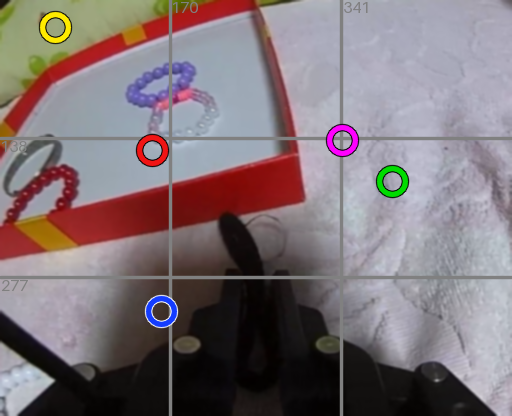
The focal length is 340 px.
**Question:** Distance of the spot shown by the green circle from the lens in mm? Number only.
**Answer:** 157

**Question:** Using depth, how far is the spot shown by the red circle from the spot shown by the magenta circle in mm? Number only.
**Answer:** 115

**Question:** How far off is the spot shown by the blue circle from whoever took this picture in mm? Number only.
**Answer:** 138

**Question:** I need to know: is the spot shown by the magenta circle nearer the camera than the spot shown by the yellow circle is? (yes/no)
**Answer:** yes

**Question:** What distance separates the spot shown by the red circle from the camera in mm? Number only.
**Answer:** 205

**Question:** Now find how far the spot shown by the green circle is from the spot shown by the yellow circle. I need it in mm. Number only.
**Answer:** 440

